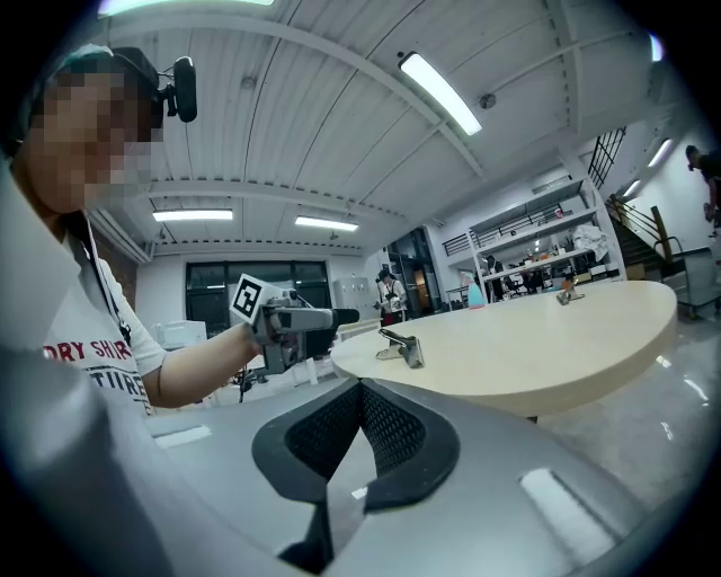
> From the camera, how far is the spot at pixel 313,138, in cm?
Depth: 151.1 centimetres.
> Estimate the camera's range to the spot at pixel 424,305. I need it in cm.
Somewhere near 546.2 centimetres.
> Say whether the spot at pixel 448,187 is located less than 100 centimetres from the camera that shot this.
no
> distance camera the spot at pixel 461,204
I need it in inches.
Its depth is about 171.0 inches.
